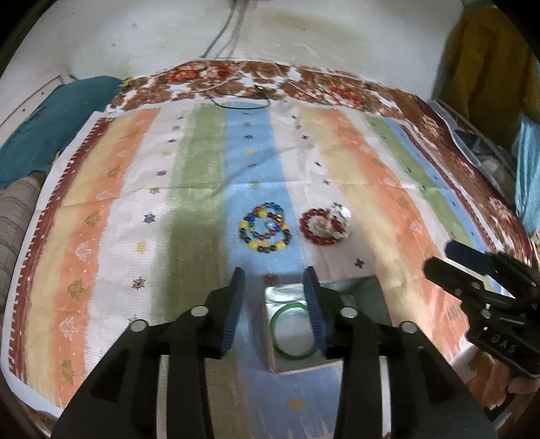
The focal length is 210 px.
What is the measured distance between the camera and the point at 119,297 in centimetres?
21.5

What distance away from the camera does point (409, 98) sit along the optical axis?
80.4 centimetres

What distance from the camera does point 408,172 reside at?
0.504m

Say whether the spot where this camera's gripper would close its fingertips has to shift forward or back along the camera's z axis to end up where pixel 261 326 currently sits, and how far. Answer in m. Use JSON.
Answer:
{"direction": "forward", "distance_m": 0.103}

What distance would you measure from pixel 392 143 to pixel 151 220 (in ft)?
2.391

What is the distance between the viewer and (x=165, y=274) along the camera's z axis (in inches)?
9.91

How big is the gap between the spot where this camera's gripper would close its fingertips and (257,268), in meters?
0.157

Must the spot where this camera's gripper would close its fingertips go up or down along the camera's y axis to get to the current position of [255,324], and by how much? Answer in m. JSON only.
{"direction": "down", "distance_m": 0.090}

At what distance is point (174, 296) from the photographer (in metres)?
0.235

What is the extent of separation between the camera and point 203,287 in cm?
25.1

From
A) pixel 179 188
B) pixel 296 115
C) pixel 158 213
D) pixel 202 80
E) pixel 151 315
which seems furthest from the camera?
pixel 202 80

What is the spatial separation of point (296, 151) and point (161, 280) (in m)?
0.372

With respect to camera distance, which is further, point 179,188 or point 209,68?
point 209,68

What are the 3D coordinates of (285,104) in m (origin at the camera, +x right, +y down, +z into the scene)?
(0.039, -0.390, 0.604)

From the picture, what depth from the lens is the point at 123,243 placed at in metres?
0.264

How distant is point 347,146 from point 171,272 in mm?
505

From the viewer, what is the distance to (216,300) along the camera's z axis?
0.084 metres

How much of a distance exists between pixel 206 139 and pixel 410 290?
0.524 m

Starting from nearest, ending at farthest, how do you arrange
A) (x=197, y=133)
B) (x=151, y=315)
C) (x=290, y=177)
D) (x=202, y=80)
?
(x=151, y=315), (x=290, y=177), (x=197, y=133), (x=202, y=80)

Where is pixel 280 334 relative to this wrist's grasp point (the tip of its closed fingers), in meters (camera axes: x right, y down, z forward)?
(0.009, 0.103, 0.101)

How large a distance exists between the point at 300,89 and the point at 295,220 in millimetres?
625

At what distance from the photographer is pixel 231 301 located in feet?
0.277

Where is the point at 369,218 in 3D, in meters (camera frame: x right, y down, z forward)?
(0.181, -0.007, 0.363)

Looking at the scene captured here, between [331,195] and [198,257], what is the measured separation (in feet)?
0.856

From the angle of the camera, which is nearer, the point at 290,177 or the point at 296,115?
the point at 290,177

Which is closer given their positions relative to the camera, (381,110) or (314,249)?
(314,249)

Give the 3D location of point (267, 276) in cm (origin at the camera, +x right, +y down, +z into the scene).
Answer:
(-0.8, 7.4, 27.8)
